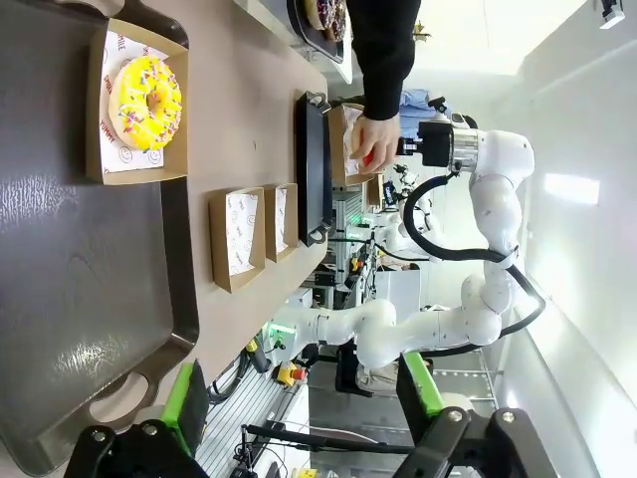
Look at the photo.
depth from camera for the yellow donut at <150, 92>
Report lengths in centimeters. 30
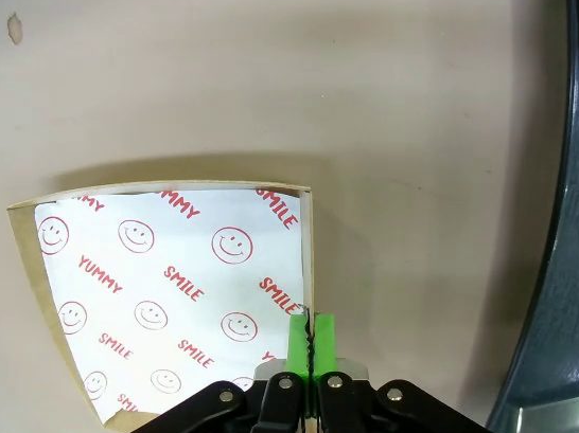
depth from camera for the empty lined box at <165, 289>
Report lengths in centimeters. 17
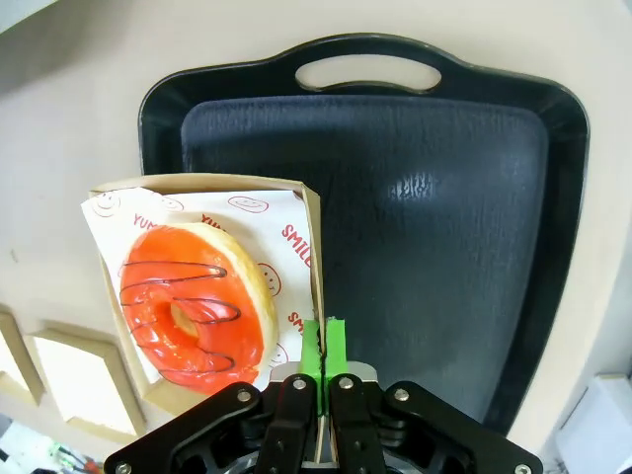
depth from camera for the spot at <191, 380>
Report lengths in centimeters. 15
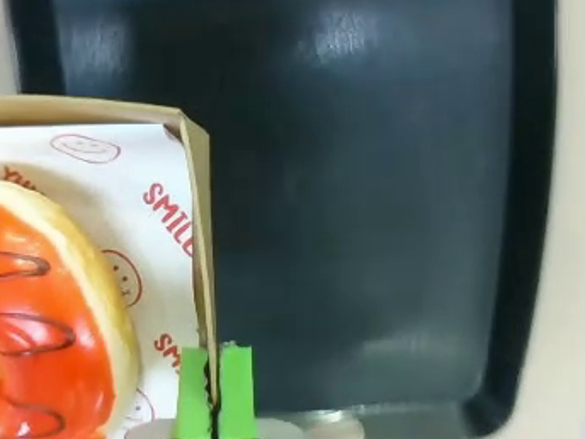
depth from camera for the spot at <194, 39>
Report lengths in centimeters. 31
